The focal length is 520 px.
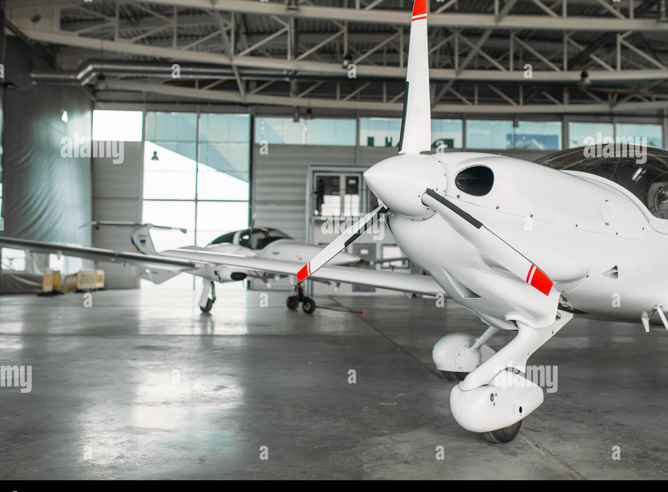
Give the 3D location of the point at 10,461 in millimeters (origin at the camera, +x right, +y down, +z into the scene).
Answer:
(-1627, 1088, 2673)

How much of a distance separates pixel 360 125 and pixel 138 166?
1073 centimetres

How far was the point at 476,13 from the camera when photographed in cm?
1694

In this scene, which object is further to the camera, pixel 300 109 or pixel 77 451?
pixel 300 109

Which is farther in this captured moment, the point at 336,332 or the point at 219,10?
the point at 219,10

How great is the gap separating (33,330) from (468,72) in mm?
14455

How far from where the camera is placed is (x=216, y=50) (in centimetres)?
2183

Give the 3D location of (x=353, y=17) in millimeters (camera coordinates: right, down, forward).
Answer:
(458, -5419, 12387)

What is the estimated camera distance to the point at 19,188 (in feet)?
60.3

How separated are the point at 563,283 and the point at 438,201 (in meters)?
1.12

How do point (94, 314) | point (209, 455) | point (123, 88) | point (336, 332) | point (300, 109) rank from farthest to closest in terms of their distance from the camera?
point (300, 109), point (123, 88), point (94, 314), point (336, 332), point (209, 455)

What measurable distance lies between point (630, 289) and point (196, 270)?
31.0ft

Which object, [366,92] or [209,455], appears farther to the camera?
[366,92]

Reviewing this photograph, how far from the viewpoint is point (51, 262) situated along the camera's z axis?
805 inches

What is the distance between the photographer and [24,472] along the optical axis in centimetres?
252

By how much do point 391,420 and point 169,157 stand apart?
23.7 meters

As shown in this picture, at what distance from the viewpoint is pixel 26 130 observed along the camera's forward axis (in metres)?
19.0

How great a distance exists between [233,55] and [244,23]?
430 cm

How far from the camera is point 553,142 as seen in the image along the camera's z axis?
25.3 m

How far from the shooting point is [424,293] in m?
4.42

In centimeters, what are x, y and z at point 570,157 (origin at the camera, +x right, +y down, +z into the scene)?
(187, -70, 406)

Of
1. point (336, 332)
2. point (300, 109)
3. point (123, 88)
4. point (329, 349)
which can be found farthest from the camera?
point (300, 109)

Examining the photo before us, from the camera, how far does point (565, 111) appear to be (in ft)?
67.8
